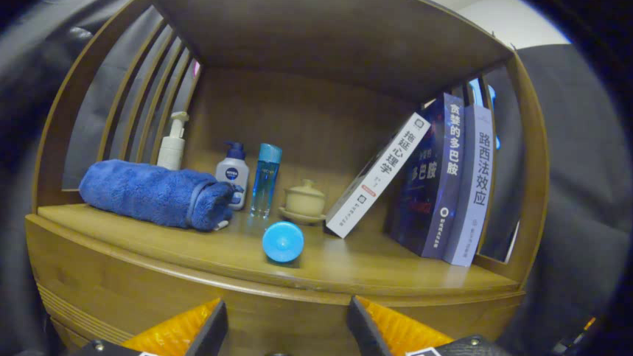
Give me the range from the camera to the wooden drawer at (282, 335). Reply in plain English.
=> About 12.5 cm.
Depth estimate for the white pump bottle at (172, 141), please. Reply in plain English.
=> The depth is 36.9 cm.
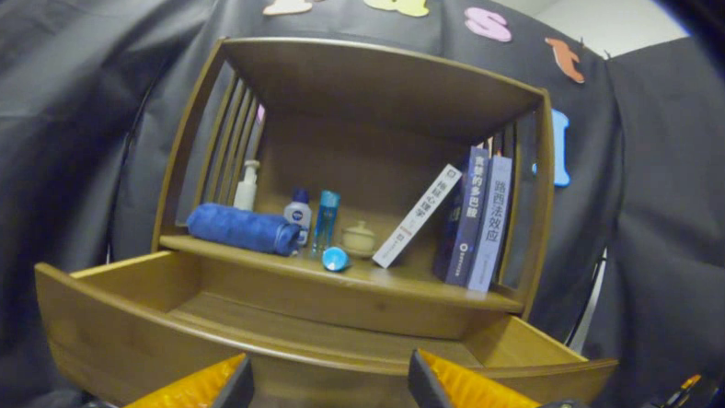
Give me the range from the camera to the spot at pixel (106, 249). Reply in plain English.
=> About 58.0 cm.
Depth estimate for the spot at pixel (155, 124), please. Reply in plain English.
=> The depth is 65.2 cm.
